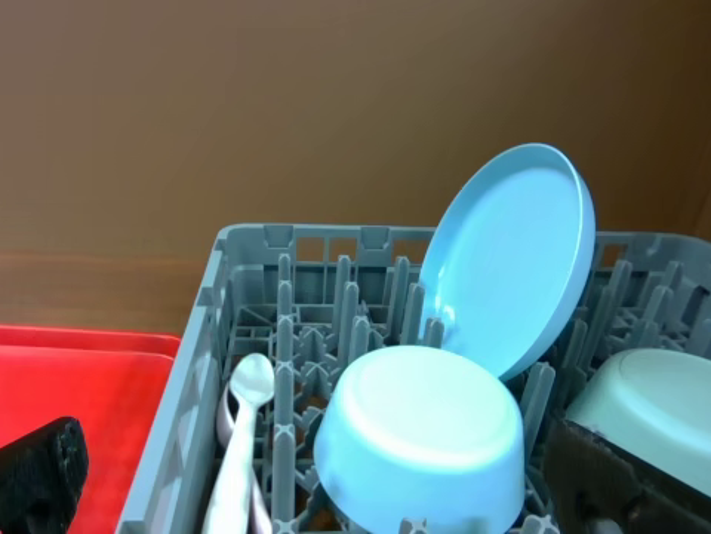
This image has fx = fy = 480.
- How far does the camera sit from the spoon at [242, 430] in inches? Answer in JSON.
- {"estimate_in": 11.6}
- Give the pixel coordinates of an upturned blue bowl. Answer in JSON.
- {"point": [422, 423]}
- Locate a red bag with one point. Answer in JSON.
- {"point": null}
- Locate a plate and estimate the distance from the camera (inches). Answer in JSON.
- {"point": [508, 254], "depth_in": 15.0}
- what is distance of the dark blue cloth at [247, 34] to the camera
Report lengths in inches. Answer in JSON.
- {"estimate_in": null}
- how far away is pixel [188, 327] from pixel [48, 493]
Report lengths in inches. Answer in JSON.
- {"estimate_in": 8.6}
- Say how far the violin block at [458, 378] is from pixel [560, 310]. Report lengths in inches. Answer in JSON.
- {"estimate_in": null}
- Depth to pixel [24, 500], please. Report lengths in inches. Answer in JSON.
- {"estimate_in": 2.8}
